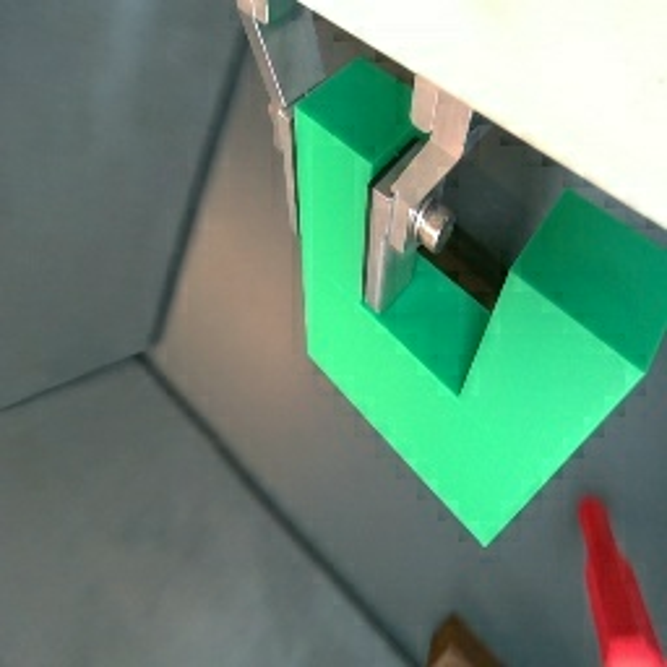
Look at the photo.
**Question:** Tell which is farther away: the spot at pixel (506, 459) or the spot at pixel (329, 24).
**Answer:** the spot at pixel (329, 24)

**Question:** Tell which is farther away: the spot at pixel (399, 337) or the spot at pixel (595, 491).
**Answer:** the spot at pixel (595, 491)

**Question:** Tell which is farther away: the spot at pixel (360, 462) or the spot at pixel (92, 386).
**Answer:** the spot at pixel (92, 386)

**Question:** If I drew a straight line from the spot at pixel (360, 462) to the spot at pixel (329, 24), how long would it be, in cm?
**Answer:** 23.8 centimetres

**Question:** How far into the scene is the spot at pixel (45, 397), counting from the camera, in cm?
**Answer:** 37.7 centimetres

